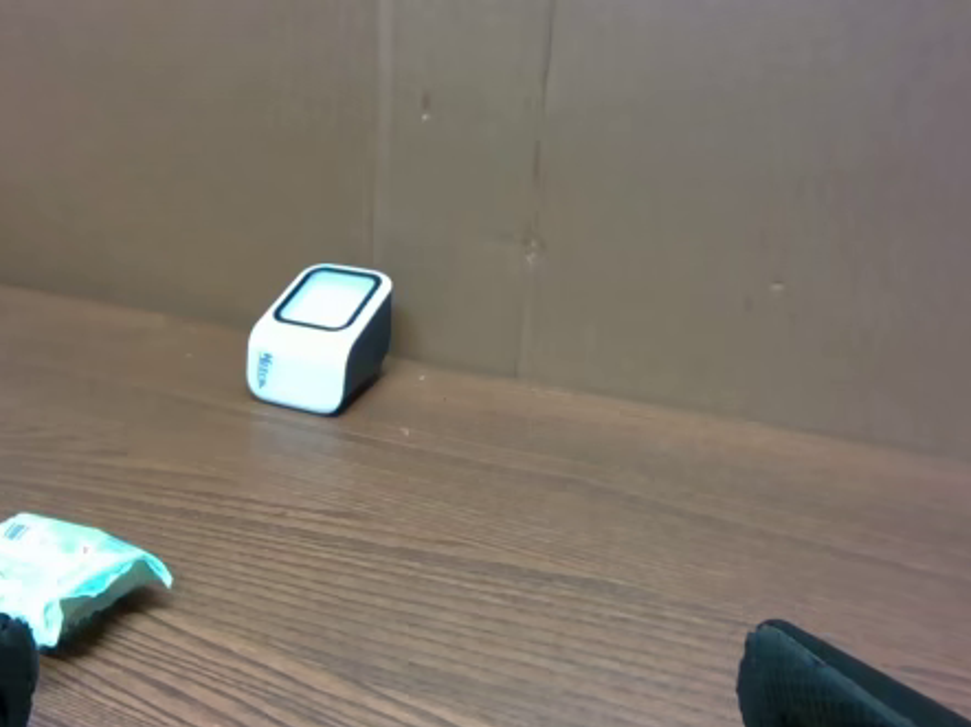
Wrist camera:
The left/right gap between the gripper fingers and the teal pack measures 17.7 cm to the left.
Ignoring sideways offset, the teal pack is ahead of the fingertips along the approach axis by 20.4 cm.
